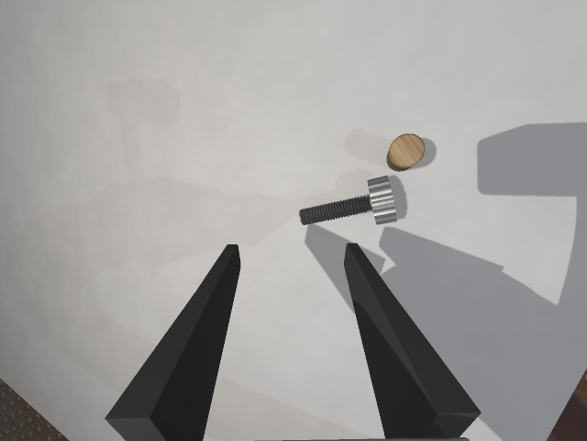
The bolt at (357, 206) vs the cylinder at (405, 152): is the first one farther from the camera? Return a boolean. True
If you stretched a string from point (74, 340) straight to the cylinder at (405, 152), how long would it be in centimeters? No need to be exact. Don't use digits. Sixty-three centimetres
Would point (207, 103) be farther from the viewpoint than point (74, 340)? Return a boolean. False
Say the depth of point (308, 265). Use centimeters. No need to be exact. Don't use digits. Twenty-four centimetres
